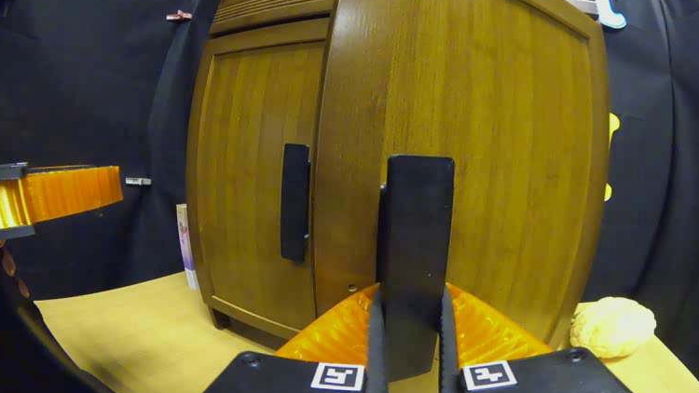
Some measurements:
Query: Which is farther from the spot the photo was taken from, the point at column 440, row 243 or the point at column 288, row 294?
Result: the point at column 288, row 294
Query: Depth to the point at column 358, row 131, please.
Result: approximately 13.8 cm
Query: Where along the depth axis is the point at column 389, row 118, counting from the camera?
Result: approximately 14.3 cm
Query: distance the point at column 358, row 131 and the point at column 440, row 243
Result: approximately 6.9 cm
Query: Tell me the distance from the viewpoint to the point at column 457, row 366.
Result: approximately 7.5 cm
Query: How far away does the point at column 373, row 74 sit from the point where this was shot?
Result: approximately 13.5 cm
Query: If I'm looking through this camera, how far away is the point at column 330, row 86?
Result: approximately 13.0 cm
